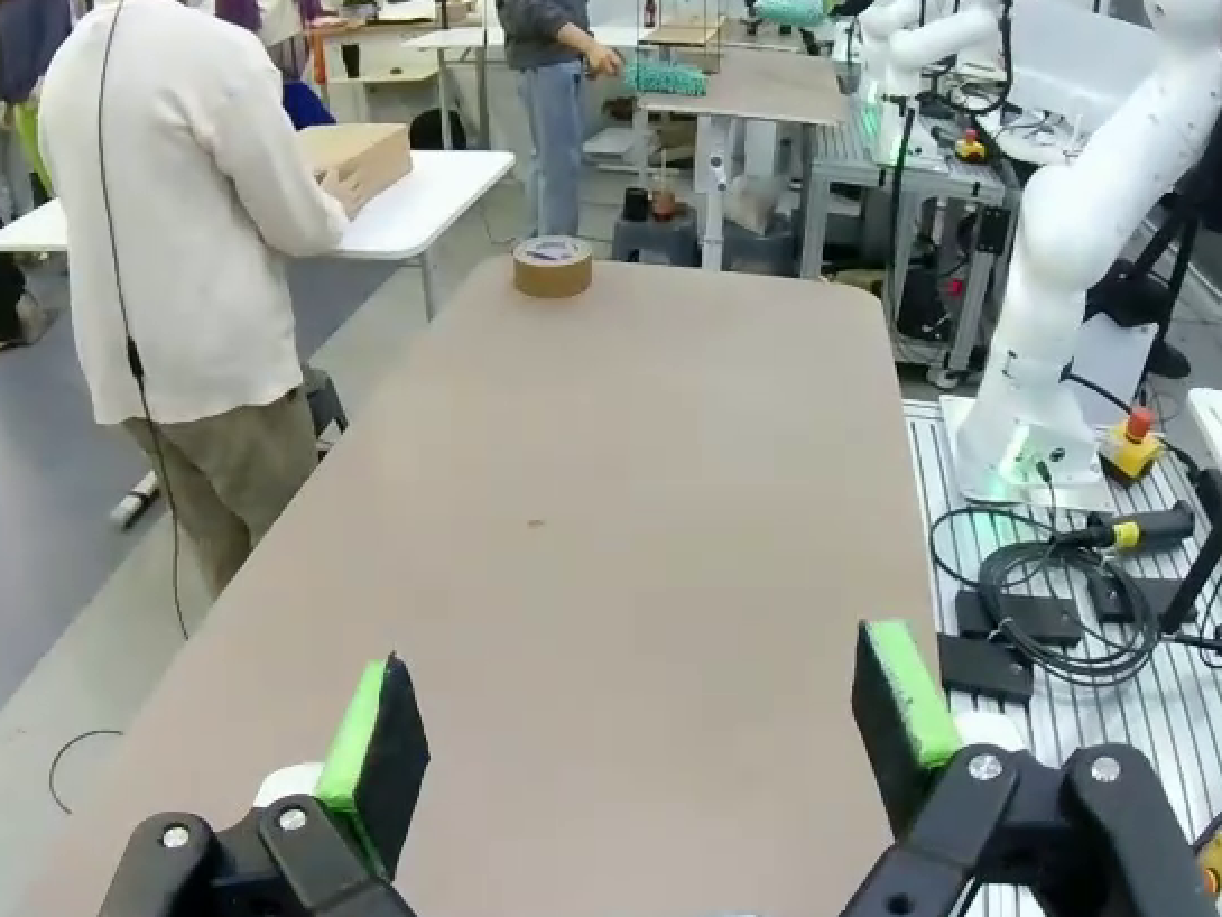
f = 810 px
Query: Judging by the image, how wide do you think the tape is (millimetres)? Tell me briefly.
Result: Roughly 111mm.
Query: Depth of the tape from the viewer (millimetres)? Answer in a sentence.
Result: Its depth is about 1088mm.
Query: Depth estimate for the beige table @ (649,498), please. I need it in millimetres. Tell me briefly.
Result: Depth: 758mm.
